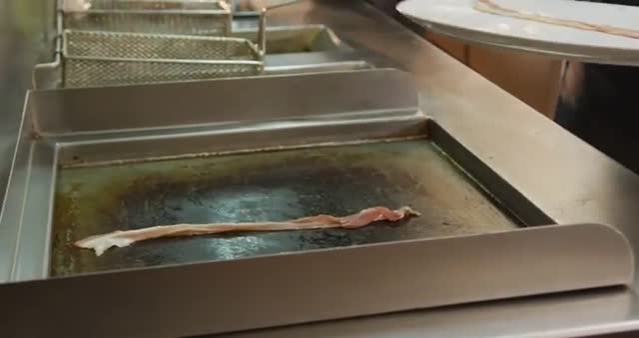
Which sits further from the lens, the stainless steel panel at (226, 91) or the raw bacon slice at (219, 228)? stainless steel panel
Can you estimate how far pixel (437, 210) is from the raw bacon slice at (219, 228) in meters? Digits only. 0.22
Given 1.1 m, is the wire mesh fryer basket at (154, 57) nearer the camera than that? no
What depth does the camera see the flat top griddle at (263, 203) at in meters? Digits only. 1.33
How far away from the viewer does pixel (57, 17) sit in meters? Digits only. 1.72
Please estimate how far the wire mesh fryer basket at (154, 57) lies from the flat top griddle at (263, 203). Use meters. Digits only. 0.40
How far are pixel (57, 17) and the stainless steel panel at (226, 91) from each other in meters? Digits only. 0.34
